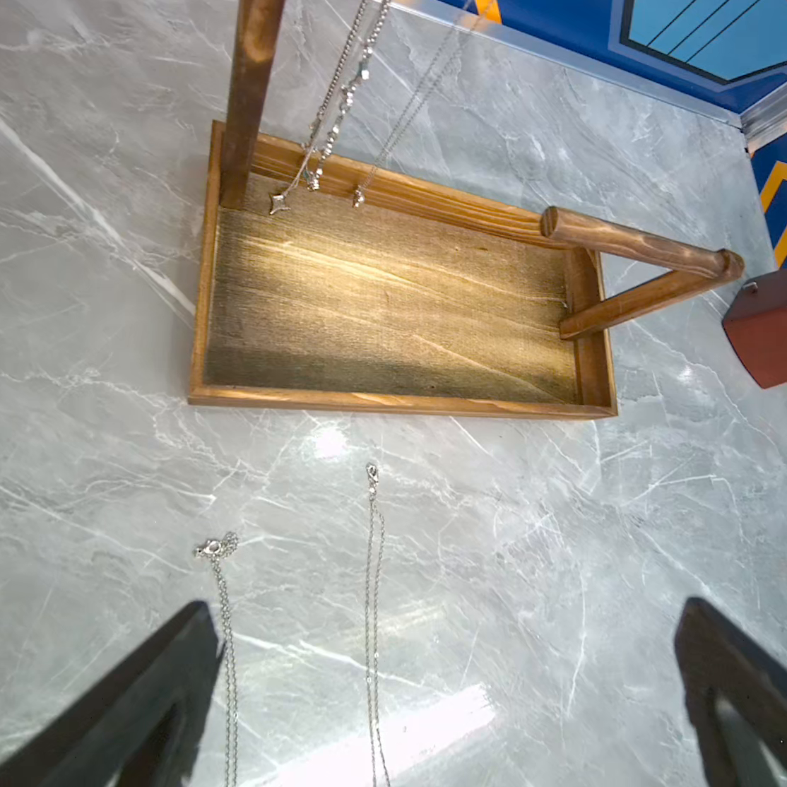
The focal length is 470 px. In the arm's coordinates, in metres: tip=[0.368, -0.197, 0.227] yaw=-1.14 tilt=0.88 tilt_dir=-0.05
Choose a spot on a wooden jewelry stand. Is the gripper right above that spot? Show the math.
Wooden jewelry stand: at (429, 301)
Going straight down, the gripper lands at: (269, 546)
Gap right in the picture ≈ 0.095 m
Gap up in the picture ≈ 0.157 m
Picture right, in the arm's axes = (cos(yaw), sin(yaw)) = (cos(-1.14), sin(-1.14)) = (0.418, -0.909)
Picture up, in the arm's axes = (-sin(yaw), cos(yaw)) = (0.909, 0.418)
Move = gap right × picture right + gap up × picture up = 0.095 × (0.418, -0.909) + 0.157 × (0.909, 0.418) = (0.182, -0.021) m
Goal = tip + move = (0.368, -0.197) + (0.182, -0.021) = (0.550, -0.218) m
Length of the move = √(0.182² + (-0.021)²) = 0.183 m
Lined up (within 0.02 m)? 0.183 ≥ 0.02, so no
